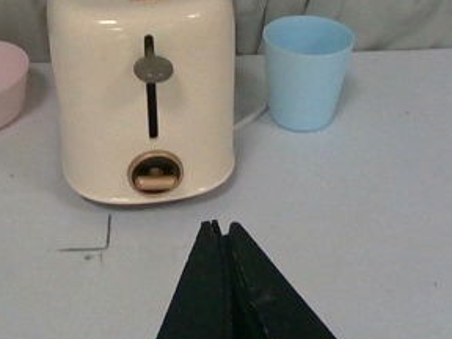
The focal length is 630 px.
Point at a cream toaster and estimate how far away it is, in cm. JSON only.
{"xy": [142, 55], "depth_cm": 40.1}
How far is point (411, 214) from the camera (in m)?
0.466
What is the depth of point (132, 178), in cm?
43.9
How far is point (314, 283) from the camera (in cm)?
41.1
